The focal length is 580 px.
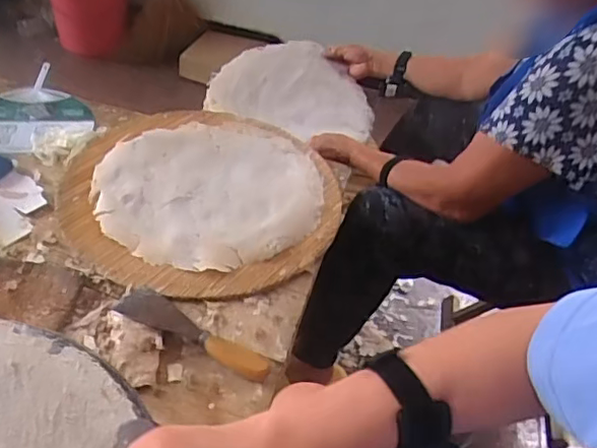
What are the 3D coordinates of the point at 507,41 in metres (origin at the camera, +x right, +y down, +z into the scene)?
(0.415, -0.368, 1.208)

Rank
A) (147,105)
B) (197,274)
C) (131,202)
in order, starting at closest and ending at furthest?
(197,274) → (131,202) → (147,105)

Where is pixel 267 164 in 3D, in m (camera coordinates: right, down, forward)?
(-0.057, -0.108, 1.044)

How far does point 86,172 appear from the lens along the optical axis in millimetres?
941

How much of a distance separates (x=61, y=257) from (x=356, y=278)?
1.578 ft

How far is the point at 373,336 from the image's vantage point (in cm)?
142.5

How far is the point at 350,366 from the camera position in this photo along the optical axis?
4.436 feet

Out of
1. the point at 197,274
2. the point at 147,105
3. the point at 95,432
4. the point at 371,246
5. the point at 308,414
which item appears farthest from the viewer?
the point at 147,105

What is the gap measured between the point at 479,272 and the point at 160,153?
568mm

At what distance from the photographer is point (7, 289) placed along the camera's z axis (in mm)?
734

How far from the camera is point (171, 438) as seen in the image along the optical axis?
1.188 ft

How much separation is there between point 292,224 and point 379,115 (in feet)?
2.122

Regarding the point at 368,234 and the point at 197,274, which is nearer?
the point at 197,274

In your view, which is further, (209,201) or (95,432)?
(209,201)

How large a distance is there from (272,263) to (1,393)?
43.3 cm

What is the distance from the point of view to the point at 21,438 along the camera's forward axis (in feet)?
1.424

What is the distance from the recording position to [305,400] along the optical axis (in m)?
0.392

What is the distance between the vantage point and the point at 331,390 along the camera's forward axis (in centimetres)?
39.9

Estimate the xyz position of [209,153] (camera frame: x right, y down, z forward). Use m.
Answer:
(-0.155, -0.121, 0.996)

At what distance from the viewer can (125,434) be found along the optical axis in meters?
0.433

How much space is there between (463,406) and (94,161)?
0.757 metres

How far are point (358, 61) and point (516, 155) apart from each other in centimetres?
63.0
